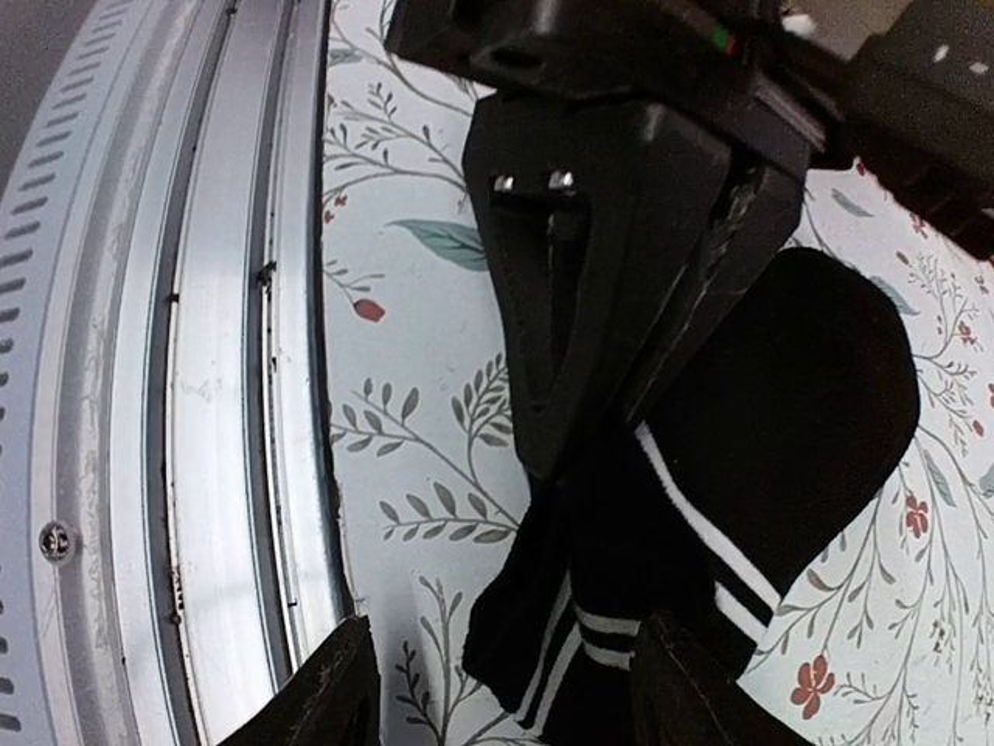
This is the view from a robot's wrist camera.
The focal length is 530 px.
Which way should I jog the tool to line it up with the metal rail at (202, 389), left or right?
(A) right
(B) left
(B)
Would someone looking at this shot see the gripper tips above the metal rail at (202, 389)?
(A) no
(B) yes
(A)
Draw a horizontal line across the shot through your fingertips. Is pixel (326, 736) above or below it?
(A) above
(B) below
(B)
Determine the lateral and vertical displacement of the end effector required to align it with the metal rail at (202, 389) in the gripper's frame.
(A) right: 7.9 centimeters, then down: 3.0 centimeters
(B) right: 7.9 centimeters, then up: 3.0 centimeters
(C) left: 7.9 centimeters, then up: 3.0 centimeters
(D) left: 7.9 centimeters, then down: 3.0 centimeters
(C)
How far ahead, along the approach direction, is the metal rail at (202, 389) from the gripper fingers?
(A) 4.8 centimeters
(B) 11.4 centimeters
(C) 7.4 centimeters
(A)
